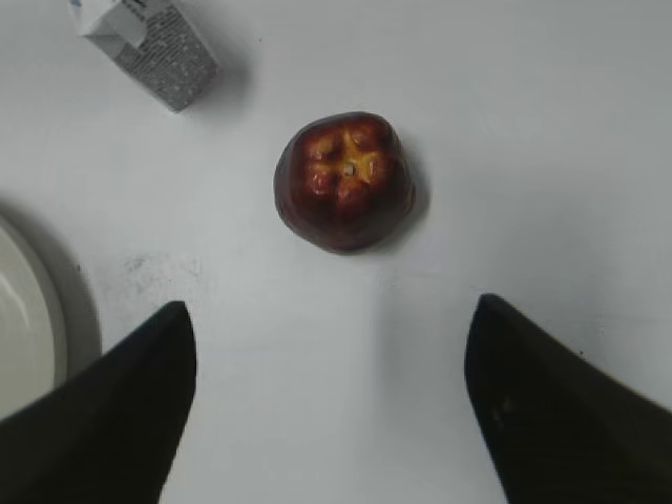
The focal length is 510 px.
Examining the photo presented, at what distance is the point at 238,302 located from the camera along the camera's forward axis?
10.98 inches

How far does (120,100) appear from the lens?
288mm

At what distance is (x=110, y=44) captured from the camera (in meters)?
0.192

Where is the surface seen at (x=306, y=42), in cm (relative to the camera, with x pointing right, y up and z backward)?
(-1.7, 10.3, -27.9)

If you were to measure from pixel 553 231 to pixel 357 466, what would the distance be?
0.161 m

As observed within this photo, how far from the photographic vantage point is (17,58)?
291mm

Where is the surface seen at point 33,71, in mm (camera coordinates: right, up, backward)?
(-171, 90, -291)

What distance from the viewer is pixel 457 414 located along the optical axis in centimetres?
26.9

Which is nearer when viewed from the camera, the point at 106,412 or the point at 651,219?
the point at 106,412

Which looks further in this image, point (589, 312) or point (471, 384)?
point (589, 312)

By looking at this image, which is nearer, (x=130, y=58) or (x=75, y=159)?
(x=130, y=58)

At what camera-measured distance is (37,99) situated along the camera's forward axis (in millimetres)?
290

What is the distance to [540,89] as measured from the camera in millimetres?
266

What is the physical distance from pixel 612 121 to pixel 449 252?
0.341 ft

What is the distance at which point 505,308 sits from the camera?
0.363 ft

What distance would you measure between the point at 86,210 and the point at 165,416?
219 mm

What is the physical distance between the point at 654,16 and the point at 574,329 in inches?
6.40

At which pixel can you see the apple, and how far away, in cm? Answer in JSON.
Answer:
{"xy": [343, 181], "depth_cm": 19.8}
